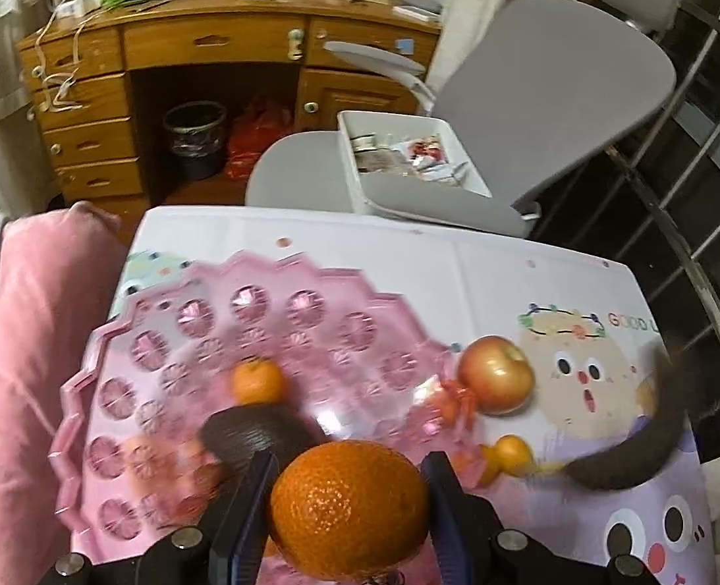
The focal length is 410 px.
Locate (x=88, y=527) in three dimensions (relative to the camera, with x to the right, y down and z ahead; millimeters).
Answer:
(-159, 129, 167)

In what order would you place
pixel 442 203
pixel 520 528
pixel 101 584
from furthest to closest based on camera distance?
pixel 442 203 > pixel 520 528 > pixel 101 584

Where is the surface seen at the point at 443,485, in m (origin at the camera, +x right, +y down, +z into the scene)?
(0.021, 0.047, 0.091)

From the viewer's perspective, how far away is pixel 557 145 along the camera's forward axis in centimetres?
53.6

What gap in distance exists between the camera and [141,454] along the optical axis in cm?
23.5

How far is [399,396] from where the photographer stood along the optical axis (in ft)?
0.95

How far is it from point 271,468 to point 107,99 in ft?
4.07

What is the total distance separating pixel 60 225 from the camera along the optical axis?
519 mm

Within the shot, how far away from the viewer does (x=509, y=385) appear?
297 millimetres

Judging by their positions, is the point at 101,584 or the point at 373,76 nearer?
the point at 101,584

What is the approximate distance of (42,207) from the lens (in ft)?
3.60

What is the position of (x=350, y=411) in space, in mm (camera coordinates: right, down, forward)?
(-7, 90, 301)

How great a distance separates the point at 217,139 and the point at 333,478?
4.824ft

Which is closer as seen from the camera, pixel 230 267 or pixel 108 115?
pixel 230 267

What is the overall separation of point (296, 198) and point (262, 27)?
1.768 ft

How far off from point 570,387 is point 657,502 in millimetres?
172

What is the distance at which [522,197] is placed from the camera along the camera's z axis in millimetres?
582

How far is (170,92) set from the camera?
1.26 metres

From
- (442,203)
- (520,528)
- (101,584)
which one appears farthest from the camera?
(442,203)

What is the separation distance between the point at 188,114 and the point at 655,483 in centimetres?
164.6

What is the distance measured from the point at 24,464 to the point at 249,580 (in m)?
0.50

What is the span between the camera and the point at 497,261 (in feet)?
1.50
